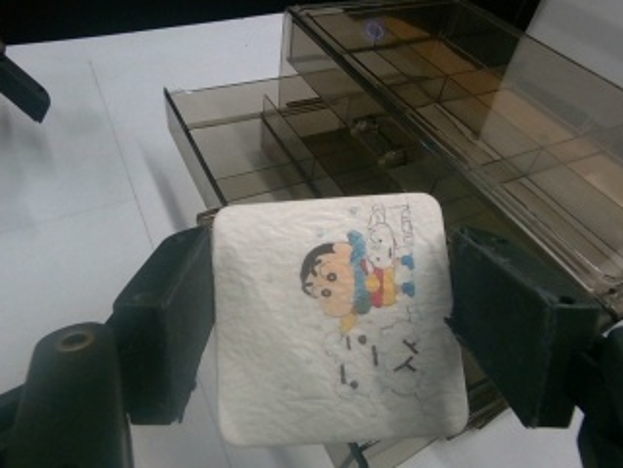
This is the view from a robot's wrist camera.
The spot at (205, 385) is how far from the drawer at pixel (244, 160)?
Answer:
15.1 centimeters
